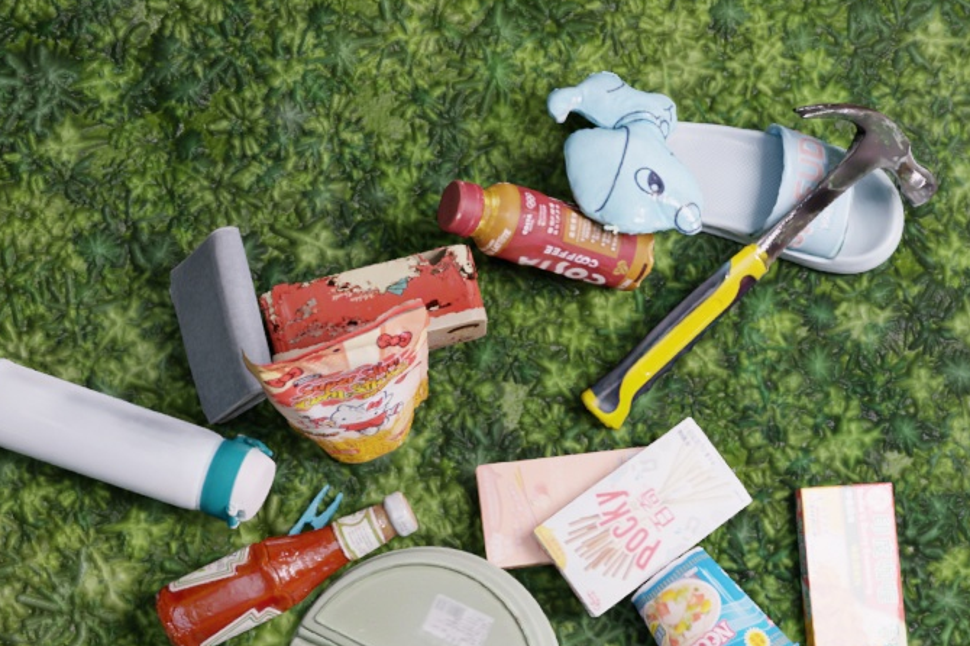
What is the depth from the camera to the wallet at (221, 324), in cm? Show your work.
Edges: (200, 245), (244, 411)
Physical size parallel to the image plane: about 13.4 cm
Size in the image = sqrt((244 - 200)^2 + (411 - 245)^2) = 172 px
Focal length: about 1330 px
Depth = focal length * physical size / size in the image = 1330 * 13.4 / 172 = 103.6 cm
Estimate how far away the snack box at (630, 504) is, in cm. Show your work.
Edges: (562, 576), (722, 457)
Physical size parallel to the image plane: about 15.7 cm
Size in the image = sqrt((722 - 562)^2 + (576 - 457)^2) = 199 px
Depth = focal length * physical size / size in the image = 1330 * 15.7 / 199 = 104.9 cm
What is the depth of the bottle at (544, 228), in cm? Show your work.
Edges: (439, 201), (654, 263)
Physical size parallel to the image plane: about 17.5 cm
Size in the image = sqrt((654 - 439)^2 + (263 - 201)^2) = 224 px
Depth = focal length * physical size / size in the image = 1330 * 17.5 / 224 = 103.9 cm
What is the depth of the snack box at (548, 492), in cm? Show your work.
Edges: (476, 468), (642, 449)
Physical size parallel to the image plane: about 13.4 cm
Size in the image = sqrt((642 - 476)^2 + (468 - 449)^2) = 167 px
Depth = focal length * physical size / size in the image = 1330 * 13.4 / 167 = 106.7 cm
